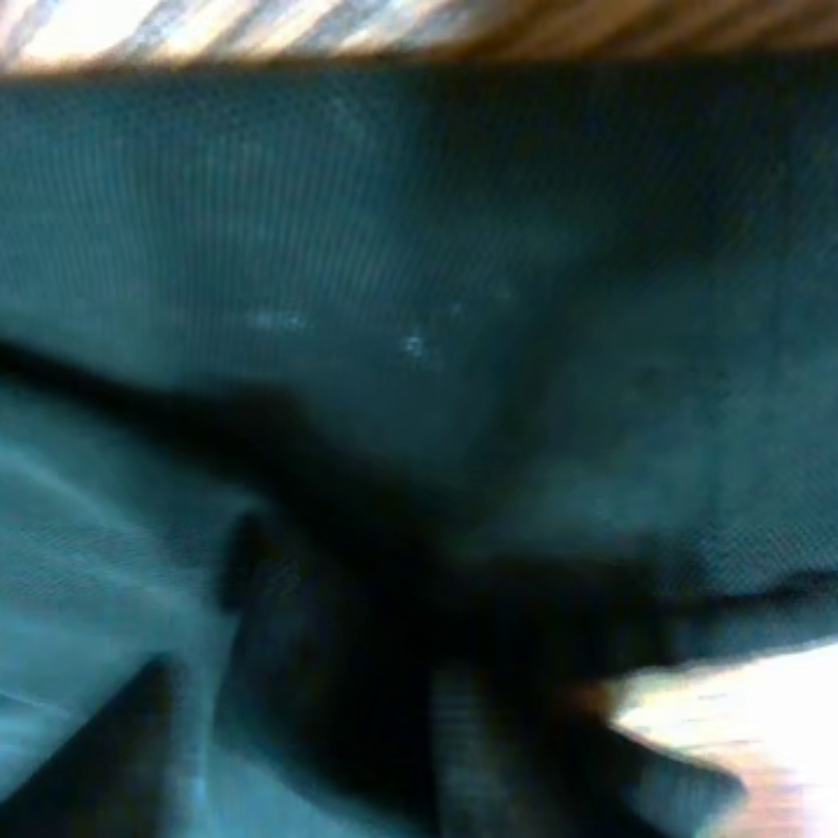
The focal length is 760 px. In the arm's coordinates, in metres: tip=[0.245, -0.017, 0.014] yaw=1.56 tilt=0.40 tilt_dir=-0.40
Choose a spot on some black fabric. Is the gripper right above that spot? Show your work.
Black fabric: at (348, 394)
Where the gripper would land: (328, 595)
Error right in the image ~ 0.001 m
Error up in the image ~ 0.032 m
Image right, in the arm's axes = (cos(yaw), sin(yaw)) = (cos(1.56), sin(1.56)) = (0.011, 1.000)
Image up, in the arm's axes = (-sin(yaw), cos(yaw)) = (-1.000, 0.011)
Move = error right * image right + error up * image up = 0.001 * (0.011, 1.000) + 0.032 * (-1.000, 0.011) = (-0.032, 0.001) m
Target = tip + move = (0.245, -0.017) + (-0.032, 0.001) = (0.213, -0.016) m
Length of the move = sqrt((-0.032)**2 + 0.001**2) = 0.032 m
Lined up (within 0.02 m)? 0.032 >= 0.02, so no
